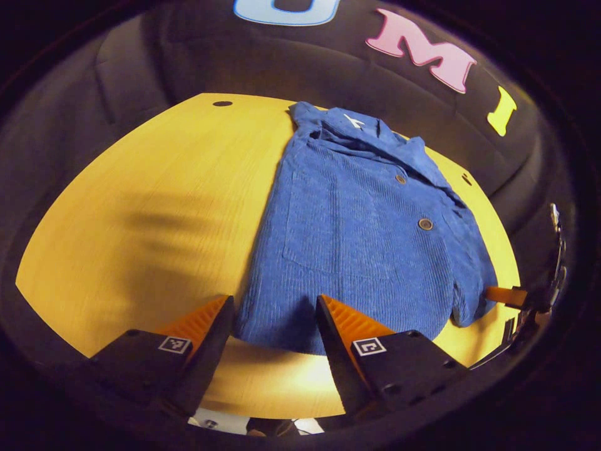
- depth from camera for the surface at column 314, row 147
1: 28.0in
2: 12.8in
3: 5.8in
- 2
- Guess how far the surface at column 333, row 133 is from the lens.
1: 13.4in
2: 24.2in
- 1
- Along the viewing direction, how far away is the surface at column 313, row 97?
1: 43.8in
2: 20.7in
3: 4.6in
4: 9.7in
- 2
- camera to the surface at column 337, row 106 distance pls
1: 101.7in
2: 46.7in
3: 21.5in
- 3
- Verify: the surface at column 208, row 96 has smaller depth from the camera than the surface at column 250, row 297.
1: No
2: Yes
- 1
